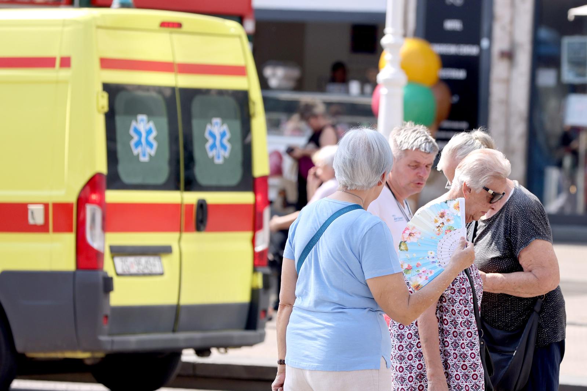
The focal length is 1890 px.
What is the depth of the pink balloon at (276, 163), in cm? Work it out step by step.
Edges: (276, 150), (276, 176)
Actual span ≈ 34.5 cm
Span in pixels = 176 − 150 = 26 px
Depth = focal length × actual span / span in pixels = 1890 × 34.5 / 26 = 2507.9 cm
